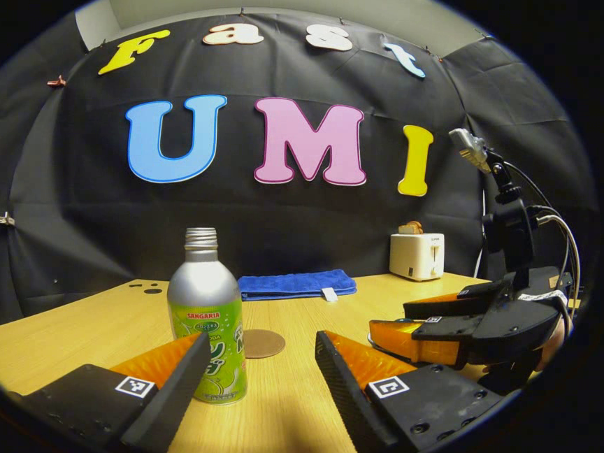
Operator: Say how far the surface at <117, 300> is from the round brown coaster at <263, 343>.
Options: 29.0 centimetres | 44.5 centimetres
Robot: 44.5 centimetres
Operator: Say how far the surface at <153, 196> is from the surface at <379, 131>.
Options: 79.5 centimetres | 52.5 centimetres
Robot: 79.5 centimetres
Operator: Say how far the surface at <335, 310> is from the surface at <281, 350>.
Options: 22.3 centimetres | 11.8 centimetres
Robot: 22.3 centimetres
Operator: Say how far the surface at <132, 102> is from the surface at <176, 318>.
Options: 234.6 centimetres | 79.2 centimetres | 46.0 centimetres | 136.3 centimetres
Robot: 79.2 centimetres
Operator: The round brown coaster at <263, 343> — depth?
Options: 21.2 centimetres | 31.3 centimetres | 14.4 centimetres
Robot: 31.3 centimetres
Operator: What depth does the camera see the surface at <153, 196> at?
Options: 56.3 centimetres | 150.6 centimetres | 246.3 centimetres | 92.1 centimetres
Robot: 56.3 centimetres
